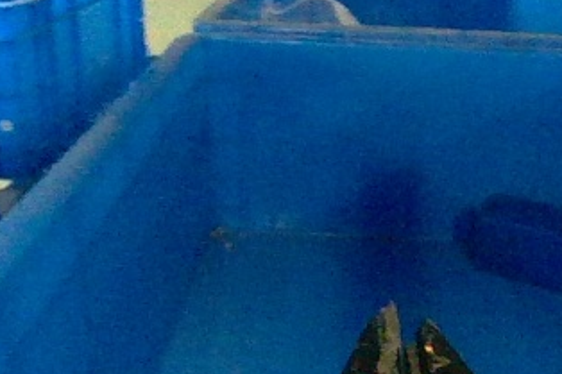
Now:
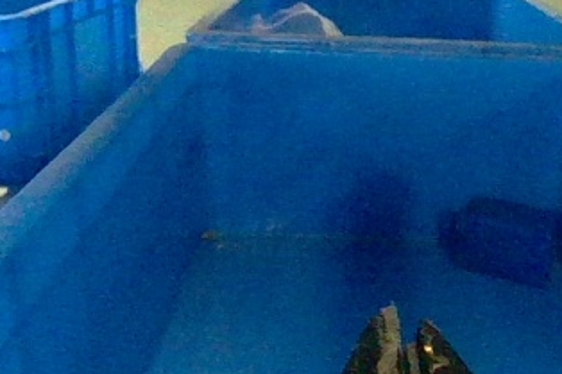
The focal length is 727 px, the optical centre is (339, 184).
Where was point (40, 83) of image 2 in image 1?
[43, 71]
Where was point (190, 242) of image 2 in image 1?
[198, 242]
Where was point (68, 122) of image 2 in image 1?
[73, 111]
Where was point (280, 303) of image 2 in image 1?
[291, 307]
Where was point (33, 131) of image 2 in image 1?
[36, 121]
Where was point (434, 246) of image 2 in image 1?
[451, 245]
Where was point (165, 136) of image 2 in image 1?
[171, 136]
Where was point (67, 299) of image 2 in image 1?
[63, 326]
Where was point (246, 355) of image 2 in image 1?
[255, 364]
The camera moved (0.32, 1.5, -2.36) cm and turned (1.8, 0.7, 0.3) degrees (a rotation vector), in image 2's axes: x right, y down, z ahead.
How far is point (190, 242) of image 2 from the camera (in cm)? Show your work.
Same point in image 1: (198, 242)
Lens distortion: small
Corrected for the turn = (198, 242) rotated by (-1.8, -0.7, -0.3) degrees = (189, 266)
Shift in y = 266 - 242 = 24 px
Pixels from centre = 266 - 184 = 82 px
Depth = (focal length * move down - pixels from centre * move ahead) / shift = (727 * 1.5 - 82 * (-2.36)) / 24 = (1090.5 - (-193.52)) / 24 = 1284.02 / 24 = 53.5 cm
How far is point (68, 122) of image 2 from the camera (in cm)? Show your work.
Same point in image 1: (73, 111)
Lens distortion: small
Corrected for the turn = (73, 111) rotated by (-1.8, -0.7, -0.3) degrees = (63, 135)
Shift in y = 135 - 122 = 13 px
Pixels from centre = 135 - 184 = -49 px
Depth = (focal length * move down - pixels from centre * move ahead) / shift = (727 * 1.5 - (-49) * (-2.36)) / 13 = (1090.5 - 115.64) / 13 = 974.86 / 13 = 75.0 cm
